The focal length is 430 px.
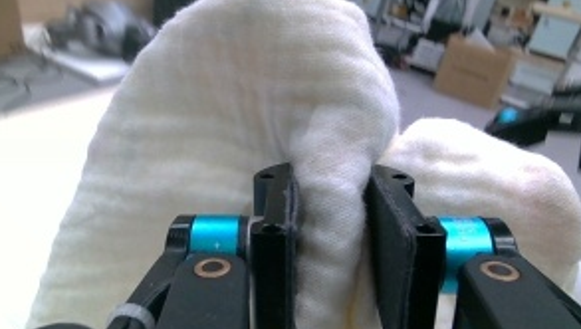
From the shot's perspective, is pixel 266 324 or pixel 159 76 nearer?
pixel 266 324

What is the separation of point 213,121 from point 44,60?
241.7 cm

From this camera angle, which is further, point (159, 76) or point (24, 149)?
point (24, 149)

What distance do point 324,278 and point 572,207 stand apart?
0.077m

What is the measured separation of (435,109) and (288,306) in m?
2.789

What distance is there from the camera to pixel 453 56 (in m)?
2.882

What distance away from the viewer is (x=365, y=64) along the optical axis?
0.390 feet

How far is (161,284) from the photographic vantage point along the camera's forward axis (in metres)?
0.072

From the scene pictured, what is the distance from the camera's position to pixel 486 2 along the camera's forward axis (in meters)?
3.260

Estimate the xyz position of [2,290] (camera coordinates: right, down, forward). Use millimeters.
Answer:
(-150, 66, 219)

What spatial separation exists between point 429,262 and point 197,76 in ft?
0.305

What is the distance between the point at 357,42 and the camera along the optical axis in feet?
0.402

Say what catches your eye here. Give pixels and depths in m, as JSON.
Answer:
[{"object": "cloth", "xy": [264, 72], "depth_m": 0.126}]

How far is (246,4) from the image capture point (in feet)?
0.410

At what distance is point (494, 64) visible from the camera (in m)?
2.810

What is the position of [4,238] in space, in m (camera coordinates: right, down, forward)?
(-0.169, 0.044, 0.250)

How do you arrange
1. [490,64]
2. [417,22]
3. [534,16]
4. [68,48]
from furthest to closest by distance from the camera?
[417,22], [534,16], [490,64], [68,48]

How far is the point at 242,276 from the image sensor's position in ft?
0.224
